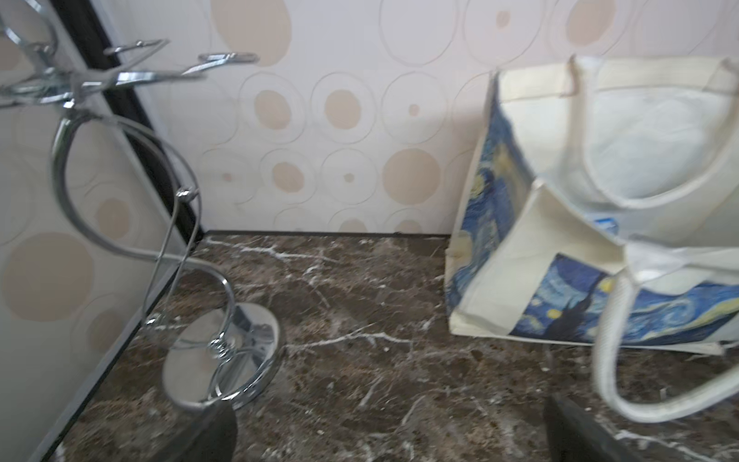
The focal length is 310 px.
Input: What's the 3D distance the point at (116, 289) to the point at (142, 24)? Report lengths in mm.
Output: approx 359 mm
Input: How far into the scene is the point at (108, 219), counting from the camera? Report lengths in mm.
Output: It's about 489 mm away.
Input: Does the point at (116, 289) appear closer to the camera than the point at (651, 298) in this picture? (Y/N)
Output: N
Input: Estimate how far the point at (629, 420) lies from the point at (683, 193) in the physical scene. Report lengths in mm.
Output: About 255 mm.
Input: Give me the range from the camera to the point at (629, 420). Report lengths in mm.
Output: It's roughly 323 mm from the lens.
